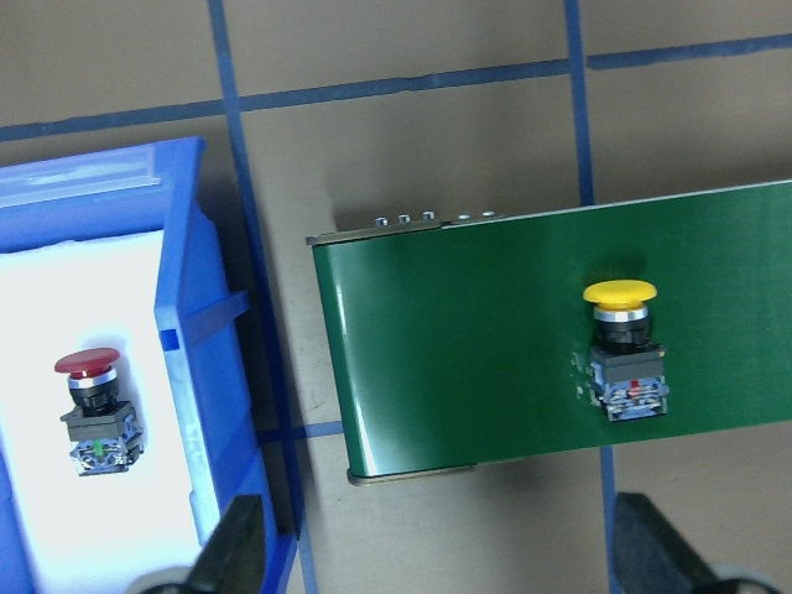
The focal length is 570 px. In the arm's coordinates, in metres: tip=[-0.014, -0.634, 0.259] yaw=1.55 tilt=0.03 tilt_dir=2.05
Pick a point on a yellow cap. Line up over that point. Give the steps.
Yellow cap: at (616, 296)
Going straight down, the gripper lands at: (414, 360)
Gap right in the image ≈ 0.116 m
Gap up in the image ≈ 0.039 m
Image right, in the arm's axes = (cos(yaw), sin(yaw)) = (cos(1.55), sin(1.55)) = (0.021, 1.000)
Image up, in the arm's axes = (-sin(yaw), cos(yaw)) = (-1.000, 0.021)
Move = gap right * image right + gap up * image up = 0.116 * (0.021, 1.000) + 0.039 * (-1.000, 0.021) = (-0.037, 0.117) m
Target = tip + move = (-0.014, -0.634) + (-0.037, 0.117) = (-0.051, -0.517) m
Length of the move = sqrt((-0.037)^2 + 0.117^2) = 0.123 m
Lined up already (within 0.02 m)? 0.123 >= 0.02, so no
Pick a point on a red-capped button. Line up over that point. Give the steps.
Red-capped button: at (94, 361)
Going straight down, the gripper lands at: (414, 360)
Gap right in the image ≈ -0.201 m
Gap up in the image ≈ 0.003 m
Image right, in the arm's axes = (cos(yaw), sin(yaw)) = (cos(1.55), sin(1.55)) = (0.021, 1.000)
Image up, in the arm's axes = (-sin(yaw), cos(yaw)) = (-1.000, 0.021)
Move = gap right * image right + gap up * image up = -0.201 * (0.021, 1.000) + 0.003 * (-1.000, 0.021) = (-0.007, -0.201) m
Target = tip + move = (-0.014, -0.634) + (-0.007, -0.201) = (-0.021, -0.835) m
Length of the move = sqrt((-0.007)^2 + (-0.201)^2) = 0.201 m
Lined up already (within 0.02 m)? 0.201 >= 0.02, so no
